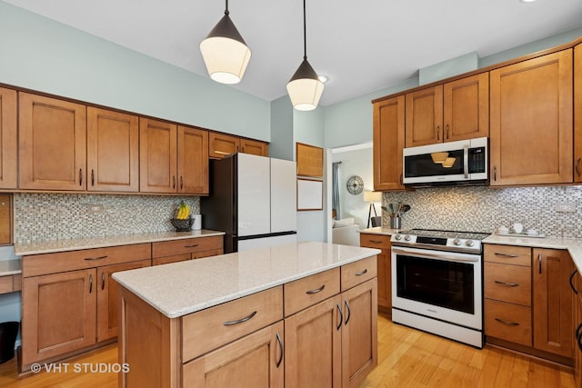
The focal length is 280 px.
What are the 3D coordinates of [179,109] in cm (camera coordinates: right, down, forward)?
(-129, -98, 321)

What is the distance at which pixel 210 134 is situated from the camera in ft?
11.4

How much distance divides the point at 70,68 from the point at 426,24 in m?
3.15

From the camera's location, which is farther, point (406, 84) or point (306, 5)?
point (406, 84)

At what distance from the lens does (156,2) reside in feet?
7.04

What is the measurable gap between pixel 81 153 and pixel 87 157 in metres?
0.06

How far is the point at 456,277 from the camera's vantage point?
250cm

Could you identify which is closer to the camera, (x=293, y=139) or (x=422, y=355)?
(x=422, y=355)

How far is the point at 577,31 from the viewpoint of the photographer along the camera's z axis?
2455mm

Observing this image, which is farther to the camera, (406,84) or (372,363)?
(406,84)

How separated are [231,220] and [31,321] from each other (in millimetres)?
1763

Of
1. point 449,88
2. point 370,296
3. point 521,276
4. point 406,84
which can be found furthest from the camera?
point 406,84

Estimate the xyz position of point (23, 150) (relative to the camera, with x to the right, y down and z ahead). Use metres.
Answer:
(-2.11, -0.34, 2.19)

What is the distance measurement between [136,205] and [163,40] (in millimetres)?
1721

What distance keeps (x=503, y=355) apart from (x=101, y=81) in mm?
4299

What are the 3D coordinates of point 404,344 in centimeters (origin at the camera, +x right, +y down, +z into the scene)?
(100, 134, 246)

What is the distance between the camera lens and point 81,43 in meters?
2.54

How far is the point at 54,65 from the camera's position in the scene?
2.40 metres

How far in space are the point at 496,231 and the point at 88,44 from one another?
4.32m

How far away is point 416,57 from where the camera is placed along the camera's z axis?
295 centimetres

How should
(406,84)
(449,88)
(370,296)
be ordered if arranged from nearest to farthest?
(370,296), (449,88), (406,84)

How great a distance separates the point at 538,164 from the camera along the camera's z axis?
7.75 ft

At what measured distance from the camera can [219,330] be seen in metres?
1.04
